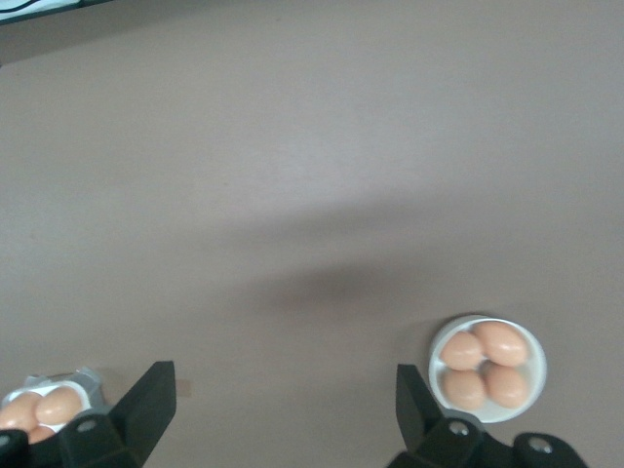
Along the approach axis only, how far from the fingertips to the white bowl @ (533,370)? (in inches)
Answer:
9.1 inches
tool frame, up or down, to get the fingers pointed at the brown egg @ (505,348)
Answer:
down
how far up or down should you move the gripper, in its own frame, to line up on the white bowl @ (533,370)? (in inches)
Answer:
down 4.6 inches
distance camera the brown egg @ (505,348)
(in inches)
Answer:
15.8 inches
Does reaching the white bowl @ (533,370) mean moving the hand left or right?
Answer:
right
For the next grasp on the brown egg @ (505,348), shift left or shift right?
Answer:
right
